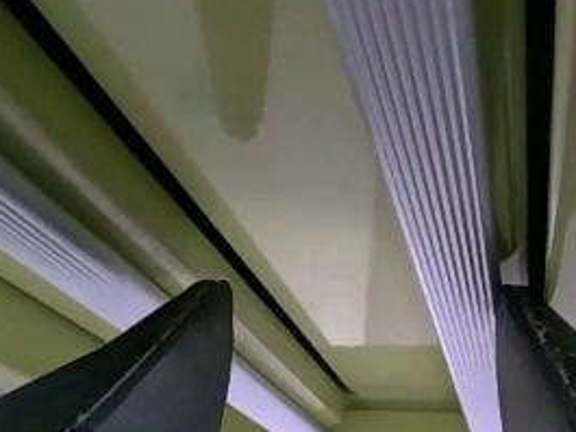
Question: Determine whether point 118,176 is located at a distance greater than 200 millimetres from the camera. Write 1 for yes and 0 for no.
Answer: 0

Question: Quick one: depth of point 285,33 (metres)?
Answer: 0.093 metres

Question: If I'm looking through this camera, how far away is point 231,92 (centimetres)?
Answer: 10.7 centimetres

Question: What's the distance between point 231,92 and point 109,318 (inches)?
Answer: 3.1 inches

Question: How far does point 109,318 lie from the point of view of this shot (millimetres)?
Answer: 172 millimetres

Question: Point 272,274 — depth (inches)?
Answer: 6.7 inches

